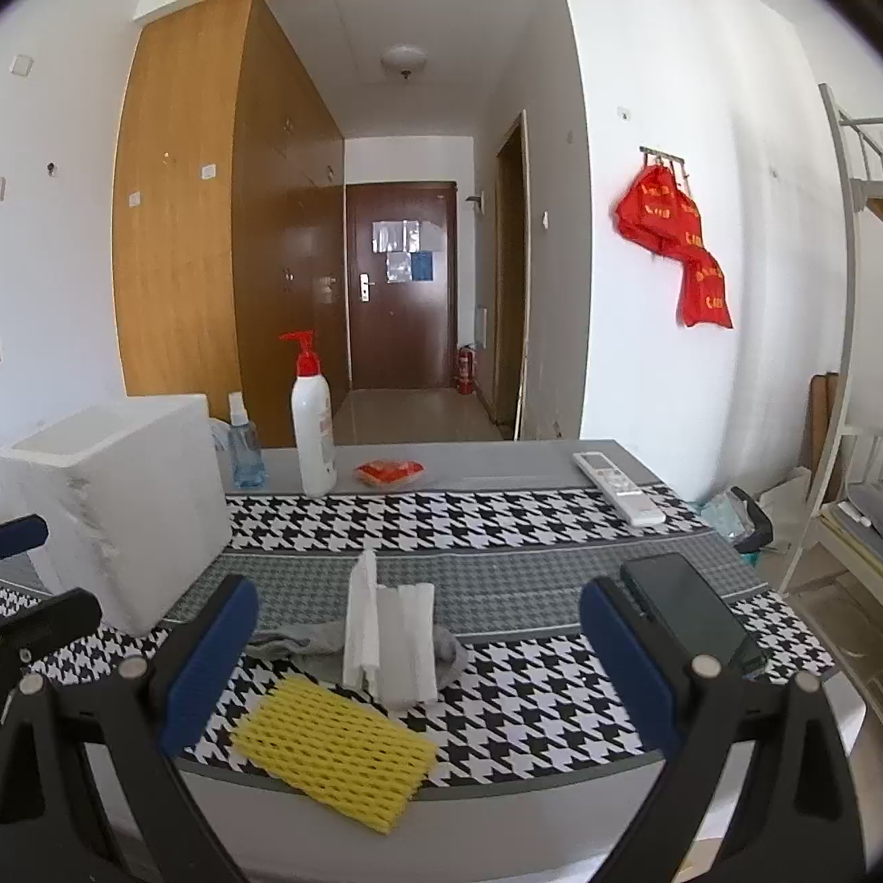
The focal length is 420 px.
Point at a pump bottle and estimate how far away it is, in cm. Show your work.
Position in the image: (312, 420)
Edge pixels: (291, 416), (332, 410)
Span in the image = sqrt((332 - 291)^2 + (416 - 410)^2) = 41 px
Physical span: about 4.9 cm
Distance from the camera = focal length * physical span / span in the image = 420 * 4.9 / 41 = 50.2 cm
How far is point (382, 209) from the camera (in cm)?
331.1
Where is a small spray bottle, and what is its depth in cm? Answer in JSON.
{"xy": [244, 444], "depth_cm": 50.8}
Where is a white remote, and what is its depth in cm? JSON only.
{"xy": [618, 486], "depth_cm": 46.8}
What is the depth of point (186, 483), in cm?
33.3
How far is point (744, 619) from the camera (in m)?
0.265
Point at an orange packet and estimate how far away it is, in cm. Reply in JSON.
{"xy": [386, 471], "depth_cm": 51.4}
